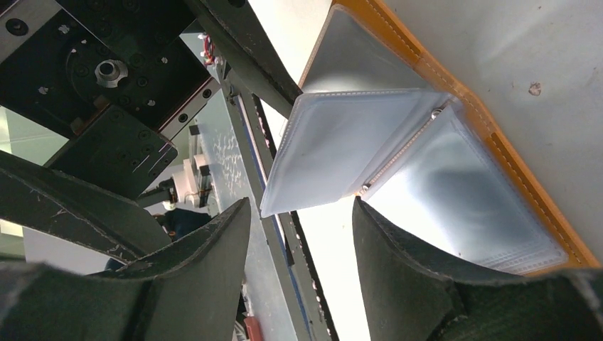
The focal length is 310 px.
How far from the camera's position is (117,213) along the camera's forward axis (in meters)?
0.139

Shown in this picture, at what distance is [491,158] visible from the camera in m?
0.113

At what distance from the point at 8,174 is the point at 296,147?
104 millimetres

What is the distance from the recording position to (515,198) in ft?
0.351

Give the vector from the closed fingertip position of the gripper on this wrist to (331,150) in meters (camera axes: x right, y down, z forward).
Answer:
(0.013, -0.026, -0.015)

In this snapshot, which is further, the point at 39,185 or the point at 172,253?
the point at 39,185

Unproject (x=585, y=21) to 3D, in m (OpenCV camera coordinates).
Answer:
(0.079, -0.042, 0.086)

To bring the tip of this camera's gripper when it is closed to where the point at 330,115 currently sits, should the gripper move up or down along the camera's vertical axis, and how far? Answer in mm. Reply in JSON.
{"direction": "up", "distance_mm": 37}

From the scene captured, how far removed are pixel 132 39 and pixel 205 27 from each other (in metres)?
0.031

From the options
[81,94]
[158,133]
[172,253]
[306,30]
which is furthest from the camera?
[306,30]

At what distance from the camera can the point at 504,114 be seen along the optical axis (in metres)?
0.111

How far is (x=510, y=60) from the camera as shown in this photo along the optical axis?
105mm

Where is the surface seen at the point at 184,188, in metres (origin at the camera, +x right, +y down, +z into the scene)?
(-0.417, 0.063, 1.065)

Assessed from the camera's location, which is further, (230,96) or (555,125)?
(230,96)

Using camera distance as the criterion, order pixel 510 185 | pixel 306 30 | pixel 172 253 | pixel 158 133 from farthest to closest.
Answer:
pixel 306 30 > pixel 158 133 > pixel 510 185 > pixel 172 253

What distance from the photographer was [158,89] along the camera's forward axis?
16.6 centimetres

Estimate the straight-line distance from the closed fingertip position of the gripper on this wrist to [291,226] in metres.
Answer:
0.200

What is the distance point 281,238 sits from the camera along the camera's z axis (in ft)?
1.260

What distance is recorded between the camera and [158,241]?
145mm

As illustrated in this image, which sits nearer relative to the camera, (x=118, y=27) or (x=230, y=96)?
(x=118, y=27)

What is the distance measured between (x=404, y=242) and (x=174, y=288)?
0.210 feet

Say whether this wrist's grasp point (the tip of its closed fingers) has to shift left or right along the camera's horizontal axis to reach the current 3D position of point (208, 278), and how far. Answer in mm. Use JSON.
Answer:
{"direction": "left", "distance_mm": 25}

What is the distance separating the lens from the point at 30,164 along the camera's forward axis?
0.117 meters

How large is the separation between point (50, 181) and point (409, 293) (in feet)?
0.442

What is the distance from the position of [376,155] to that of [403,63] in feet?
0.152

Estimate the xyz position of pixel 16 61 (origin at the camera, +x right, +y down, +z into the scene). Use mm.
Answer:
(-116, -44, 123)
